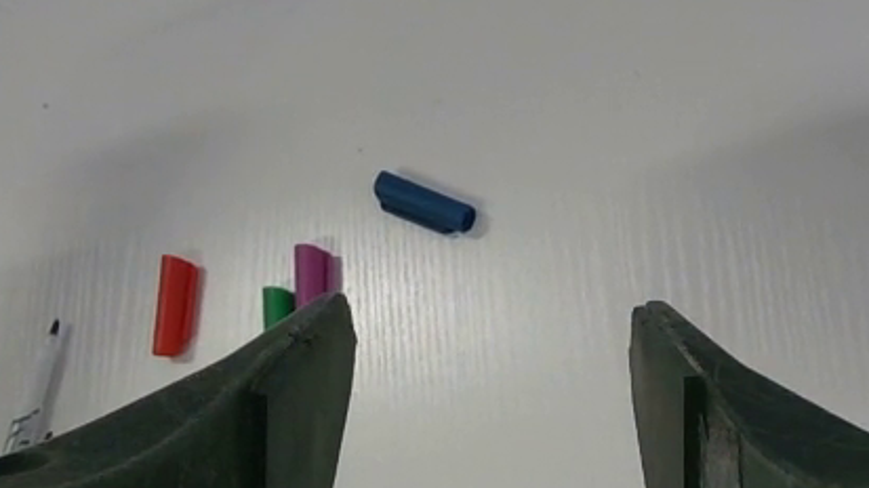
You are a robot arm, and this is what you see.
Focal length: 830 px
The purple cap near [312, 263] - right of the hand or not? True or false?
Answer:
False
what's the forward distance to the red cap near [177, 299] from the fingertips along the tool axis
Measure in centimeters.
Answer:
10.5 cm
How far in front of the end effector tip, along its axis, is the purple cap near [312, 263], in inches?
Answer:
4.2 in
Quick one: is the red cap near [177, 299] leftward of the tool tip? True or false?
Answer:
True
